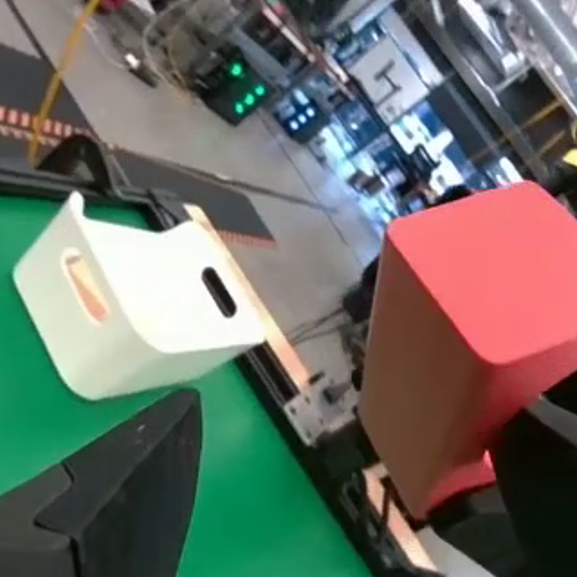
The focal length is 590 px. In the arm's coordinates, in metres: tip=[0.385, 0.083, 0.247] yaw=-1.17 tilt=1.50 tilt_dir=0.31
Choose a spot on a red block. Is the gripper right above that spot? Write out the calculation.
Red block: at (509, 300)
Spot straight below the gripper: (338, 419)
Offset right in the image ~ -0.009 m (as if seen from straight overhead; perspective puts the point's pixel right of the landing spot)
Offset up in the image ~ -0.014 m (as if seen from straight overhead; perspective puts the point's pixel above the landing spot)
Image right, in the arm's axes = (cos(yaw), sin(yaw)) = (cos(-1.17), sin(-1.17)) = (0.390, -0.921)
Image up, in the arm's axes = (-sin(yaw), cos(yaw)) = (0.921, 0.390)
Move = offset right * image right + offset up * image up = -0.009 * (0.390, -0.921) + (-0.014) * (0.921, 0.390) = (-0.016, 0.003) m
Goal = tip + move = (0.385, 0.083) + (-0.016, 0.003) = (0.369, 0.086) m
Distance to move = sqrt((-0.016)**2 + 0.003**2) = 0.016 m
Lined up (within 0.02 m)? 0.016 < 0.02, so yes
